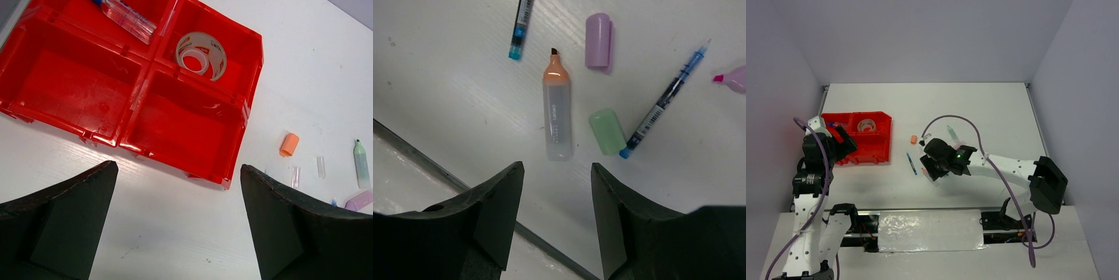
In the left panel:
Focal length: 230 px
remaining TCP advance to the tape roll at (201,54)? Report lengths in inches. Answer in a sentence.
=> The approach-axis offset between the TCP and the tape roll at (201,54) is 11.0 inches.
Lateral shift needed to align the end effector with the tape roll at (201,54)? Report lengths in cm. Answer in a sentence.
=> Relative to the jaws, the side-to-side position of the tape roll at (201,54) is 2.9 centimetres right.
